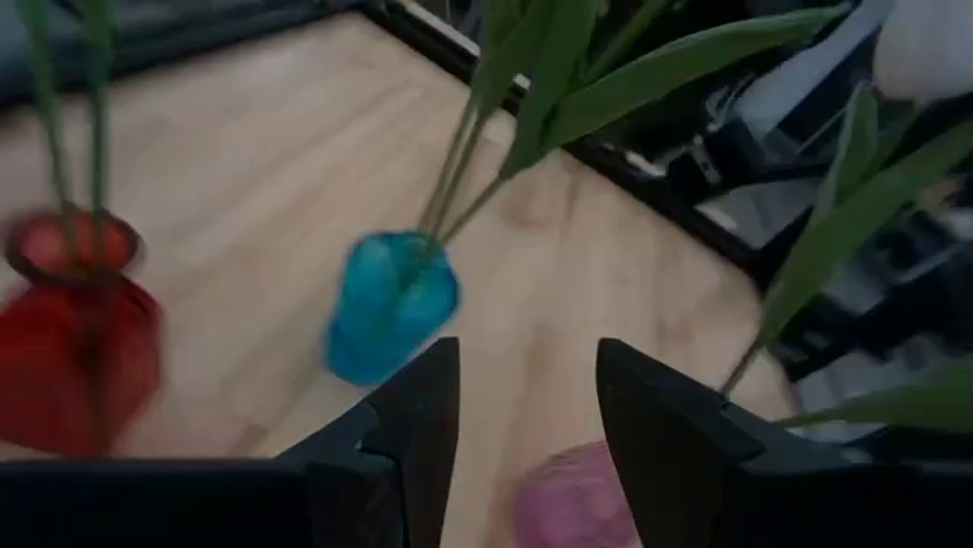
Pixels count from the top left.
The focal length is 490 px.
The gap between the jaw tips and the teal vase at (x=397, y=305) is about 7.2 in.
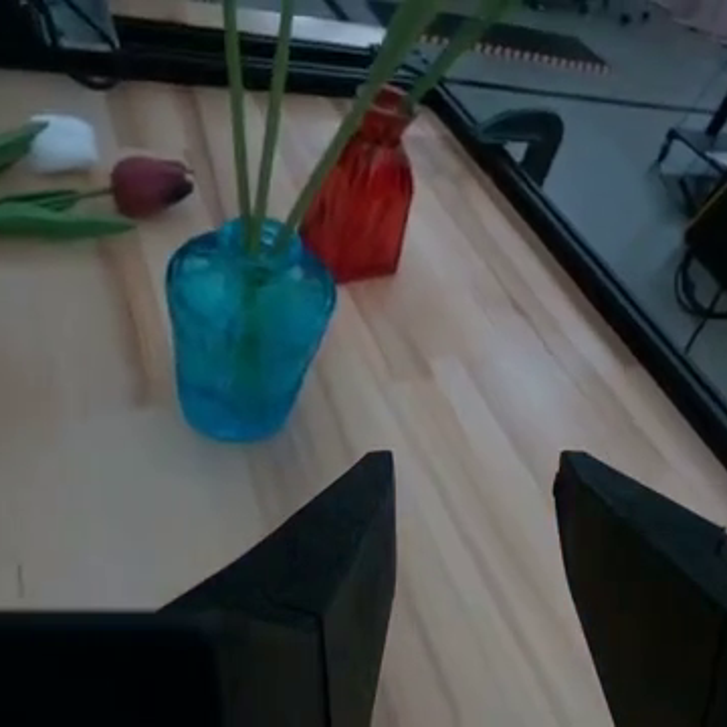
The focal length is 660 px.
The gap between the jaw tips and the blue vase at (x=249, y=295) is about 6.7 in.
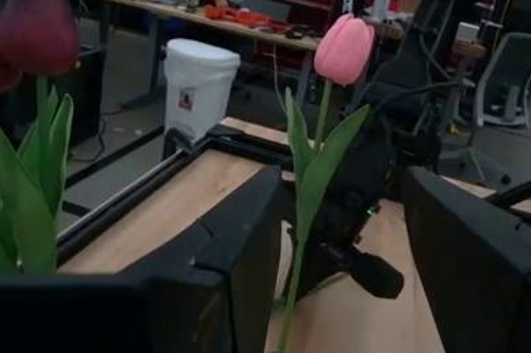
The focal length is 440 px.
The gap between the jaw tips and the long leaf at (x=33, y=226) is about 6.7 in.
